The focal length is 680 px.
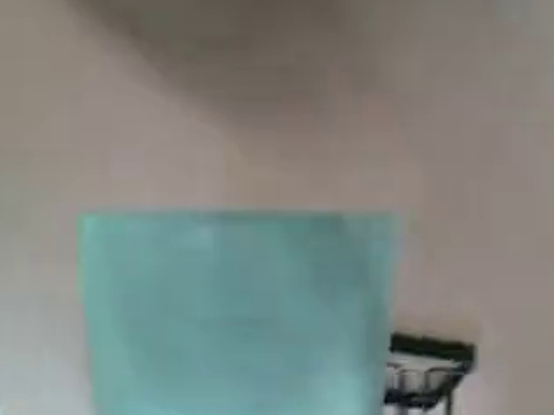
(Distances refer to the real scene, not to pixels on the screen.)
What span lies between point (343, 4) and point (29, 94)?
14.0 centimetres

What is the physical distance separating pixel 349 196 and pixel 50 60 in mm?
141

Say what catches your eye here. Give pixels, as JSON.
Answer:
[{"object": "green cup", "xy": [236, 412]}]

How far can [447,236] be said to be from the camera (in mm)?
336

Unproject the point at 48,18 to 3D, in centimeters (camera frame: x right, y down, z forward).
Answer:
(-8.1, -6.7, 24.5)

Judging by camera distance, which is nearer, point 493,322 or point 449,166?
point 449,166

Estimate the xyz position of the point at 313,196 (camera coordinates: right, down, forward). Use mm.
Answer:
(17, -5, 321)

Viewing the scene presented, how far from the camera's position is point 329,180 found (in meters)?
0.309

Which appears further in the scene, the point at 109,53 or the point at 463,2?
the point at 109,53

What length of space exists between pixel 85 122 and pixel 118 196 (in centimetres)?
6.0

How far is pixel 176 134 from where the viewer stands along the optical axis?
294 mm

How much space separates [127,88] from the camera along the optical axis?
27.3 cm

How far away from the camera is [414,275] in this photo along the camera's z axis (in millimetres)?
378

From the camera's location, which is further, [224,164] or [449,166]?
[224,164]

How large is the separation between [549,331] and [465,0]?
0.276 meters

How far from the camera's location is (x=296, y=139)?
286mm

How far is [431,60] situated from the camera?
9.29 inches

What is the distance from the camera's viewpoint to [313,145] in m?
0.288
